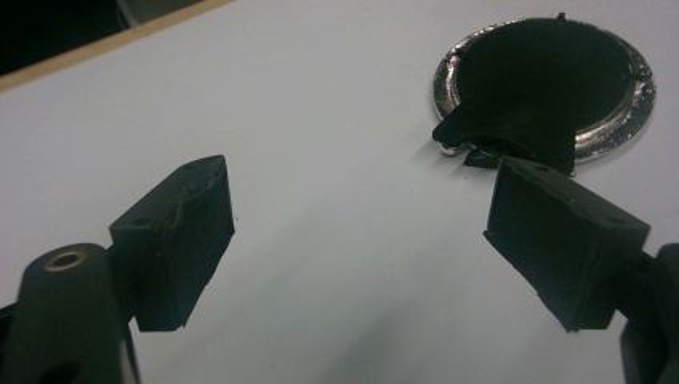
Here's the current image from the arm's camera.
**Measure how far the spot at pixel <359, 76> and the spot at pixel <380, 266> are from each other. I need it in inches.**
I get 6.3 in.

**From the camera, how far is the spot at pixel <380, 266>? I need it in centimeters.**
That's 15.6 cm.

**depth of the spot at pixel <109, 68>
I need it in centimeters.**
Roughly 32.5 cm from the viewpoint.

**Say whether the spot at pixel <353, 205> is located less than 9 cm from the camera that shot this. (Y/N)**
N

